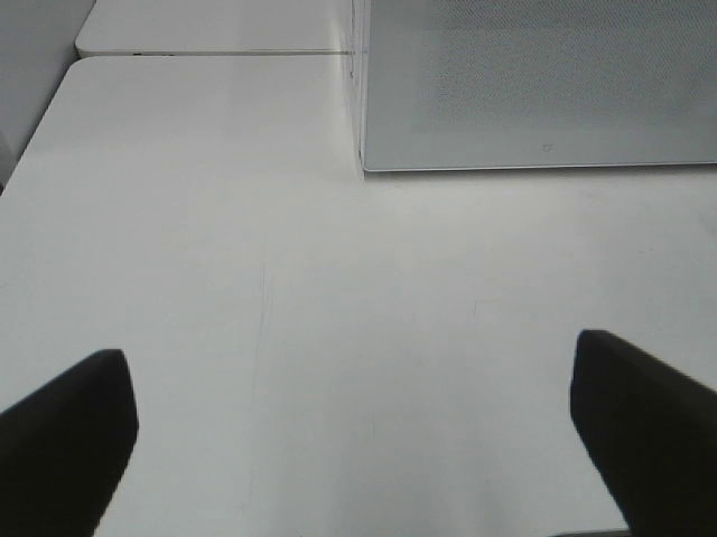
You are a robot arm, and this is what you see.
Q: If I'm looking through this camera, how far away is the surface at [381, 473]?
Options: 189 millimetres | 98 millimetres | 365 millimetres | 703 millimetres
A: 365 millimetres
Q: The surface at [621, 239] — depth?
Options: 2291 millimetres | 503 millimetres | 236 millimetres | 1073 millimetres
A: 503 millimetres
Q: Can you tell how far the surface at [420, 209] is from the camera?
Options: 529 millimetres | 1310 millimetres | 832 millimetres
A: 529 millimetres
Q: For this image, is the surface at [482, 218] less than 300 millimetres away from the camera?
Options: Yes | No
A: No
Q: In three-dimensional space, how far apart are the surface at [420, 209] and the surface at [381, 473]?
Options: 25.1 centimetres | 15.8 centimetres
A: 25.1 centimetres
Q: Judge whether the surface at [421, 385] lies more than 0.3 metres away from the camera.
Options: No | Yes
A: Yes
